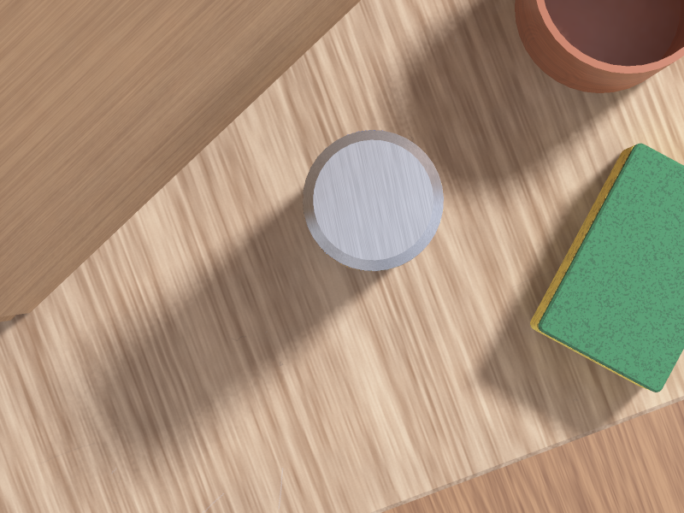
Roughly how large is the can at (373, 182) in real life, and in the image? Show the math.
Actual size ≈ 5.3 cm
Edge pixels: (373, 130), (373, 270)
Size in the image = 270 - 130 = 140 px
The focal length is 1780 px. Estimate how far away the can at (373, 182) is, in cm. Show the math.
Depth = focal length · actual size / size in the image = 1780 · 5.3 / 140 = 67.4 cm
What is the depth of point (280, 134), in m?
0.80
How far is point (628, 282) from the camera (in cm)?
75.9
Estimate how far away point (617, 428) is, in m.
1.50
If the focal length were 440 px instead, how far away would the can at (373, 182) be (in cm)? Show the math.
Depth = focal length · actual size / size in the image = 440 · 5.3 / 140 = 16.7 cm
